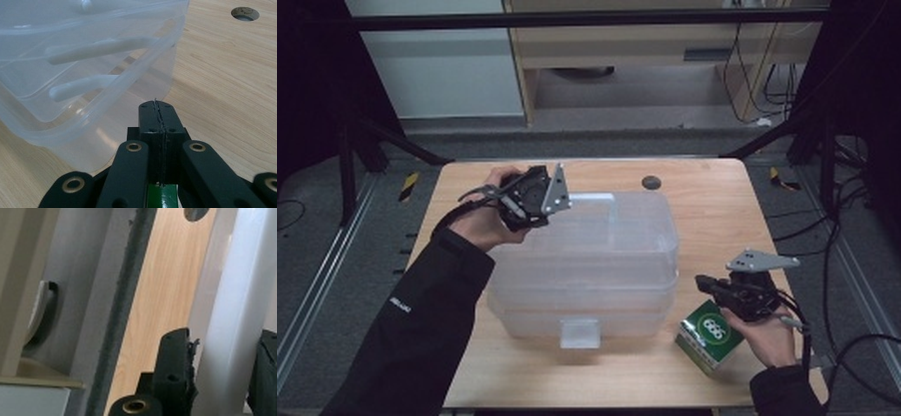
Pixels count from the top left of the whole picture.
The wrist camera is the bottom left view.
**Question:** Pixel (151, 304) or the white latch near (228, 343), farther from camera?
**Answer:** Pixel (151, 304)

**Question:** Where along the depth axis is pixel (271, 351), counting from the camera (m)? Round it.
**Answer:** 0.09 meters

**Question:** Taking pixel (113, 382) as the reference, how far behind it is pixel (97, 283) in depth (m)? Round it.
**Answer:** 1.20 meters

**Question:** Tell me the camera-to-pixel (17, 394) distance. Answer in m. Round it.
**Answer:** 1.39 meters

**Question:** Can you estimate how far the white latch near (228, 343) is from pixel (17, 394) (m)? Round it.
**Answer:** 1.44 meters

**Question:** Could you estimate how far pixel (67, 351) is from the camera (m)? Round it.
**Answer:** 1.76 meters

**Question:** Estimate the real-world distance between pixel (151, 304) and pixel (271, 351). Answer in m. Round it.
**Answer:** 0.41 meters

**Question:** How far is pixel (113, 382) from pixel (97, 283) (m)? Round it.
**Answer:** 1.24 meters

